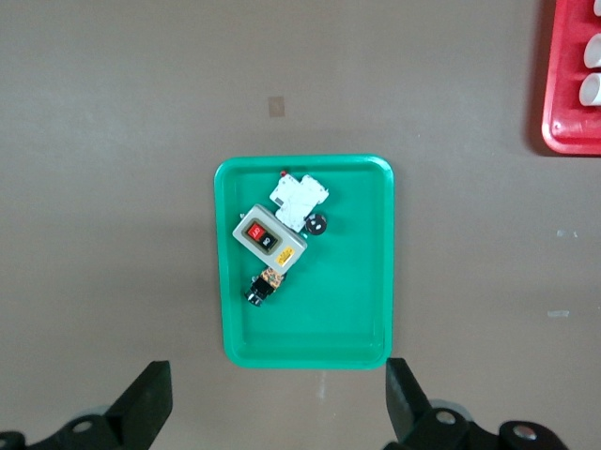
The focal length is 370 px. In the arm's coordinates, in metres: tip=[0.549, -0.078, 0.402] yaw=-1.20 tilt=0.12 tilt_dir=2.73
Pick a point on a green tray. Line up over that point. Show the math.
Green tray: pixel (326, 319)
Going straight down, the gripper lands at: (316, 229)
Gap right in the image ~ 0.011 m
Gap up in the image ~ -0.154 m
Image right, in the arm's axes = (cos(yaw), sin(yaw)) = (cos(-1.20), sin(-1.20)) = (0.362, -0.932)
Image up, in the arm's axes = (-sin(yaw), cos(yaw)) = (0.932, 0.362)
Move = gap right * image right + gap up * image up = 0.011 * (0.362, -0.932) + (-0.154) * (0.932, 0.362) = (-0.140, -0.066) m
New position = tip + move = (0.549, -0.078) + (-0.140, -0.066) = (0.409, -0.144) m
Distance to move = sqrt((-0.140)**2 + (-0.066)**2) = 0.155 m
Lined up to begin with (within 0.02 m)? 0.155 >= 0.02, so no
